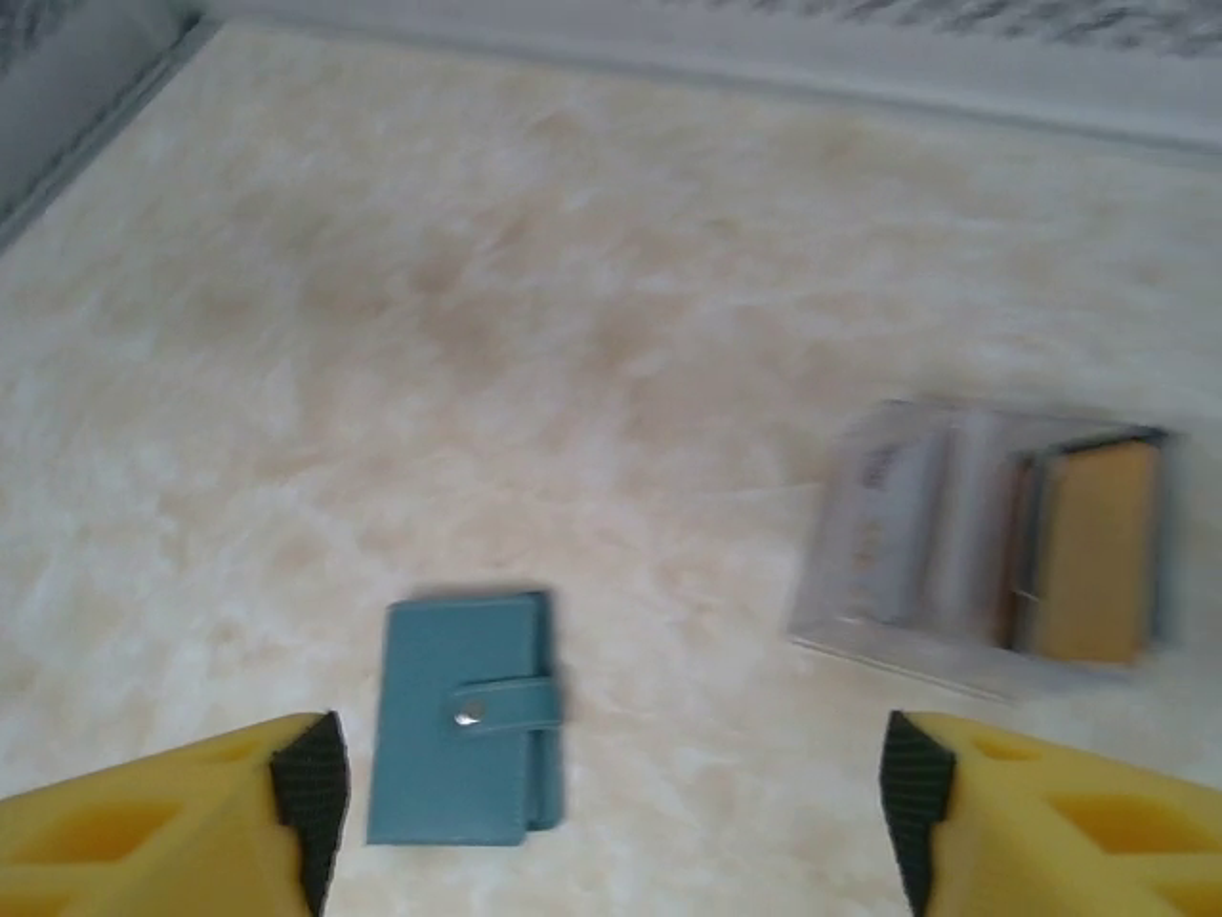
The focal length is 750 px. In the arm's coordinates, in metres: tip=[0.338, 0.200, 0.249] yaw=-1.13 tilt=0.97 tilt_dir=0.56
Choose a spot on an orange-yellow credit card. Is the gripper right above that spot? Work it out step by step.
Orange-yellow credit card: pixel (1091, 551)
Going straight down, the gripper lands at: (719, 841)
Offset right in the picture ≈ 0.145 m
Offset up in the picture ≈ 0.089 m
Picture right, in the arm's axes = (cos(yaw), sin(yaw)) = (cos(-1.13), sin(-1.13)) = (0.427, -0.904)
Picture up, in the arm's axes = (-sin(yaw), cos(yaw)) = (0.904, 0.427)
Move = offset right × picture right + offset up × picture up = 0.145 × (0.427, -0.904) + 0.089 × (0.904, 0.427) = (0.142, -0.093) m
New position = tip + move = (0.338, 0.200) + (0.142, -0.093) = (0.480, 0.107) m
Length of the move = √(0.142² + (-0.093)²) = 0.170 m
Lined up (within 0.02 m)? 0.170 ≥ 0.02, so no
